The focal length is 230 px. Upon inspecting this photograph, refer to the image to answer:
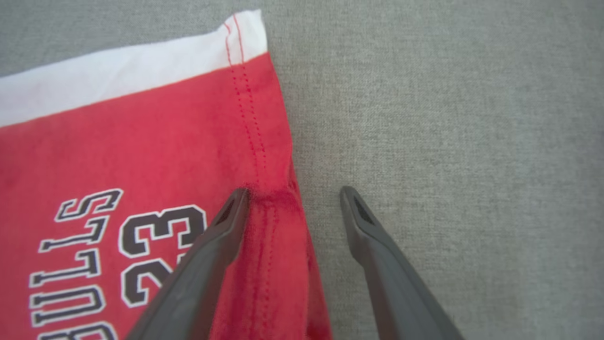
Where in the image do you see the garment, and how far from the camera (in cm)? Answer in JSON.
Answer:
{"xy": [117, 142], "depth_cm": 10.8}

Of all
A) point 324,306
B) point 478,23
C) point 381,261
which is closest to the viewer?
point 381,261

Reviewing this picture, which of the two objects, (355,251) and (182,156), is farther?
(182,156)

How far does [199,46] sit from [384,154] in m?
0.108

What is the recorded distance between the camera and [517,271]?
0.091 m

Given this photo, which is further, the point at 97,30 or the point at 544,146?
the point at 97,30

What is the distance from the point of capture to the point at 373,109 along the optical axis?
105 mm

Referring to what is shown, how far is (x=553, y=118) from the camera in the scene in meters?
0.102

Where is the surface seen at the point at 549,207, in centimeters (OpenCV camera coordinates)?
(10.7, 0.8, 9.5)

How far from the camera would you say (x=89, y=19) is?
4.94 inches

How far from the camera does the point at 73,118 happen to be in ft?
0.365

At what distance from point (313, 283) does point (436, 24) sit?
5.41 inches

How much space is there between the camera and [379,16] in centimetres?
11.5

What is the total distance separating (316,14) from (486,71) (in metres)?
0.088

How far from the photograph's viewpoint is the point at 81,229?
0.319ft

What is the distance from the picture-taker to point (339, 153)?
0.101 meters

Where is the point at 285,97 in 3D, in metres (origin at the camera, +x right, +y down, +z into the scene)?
(-0.008, -0.042, 0.107)

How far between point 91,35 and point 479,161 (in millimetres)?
210
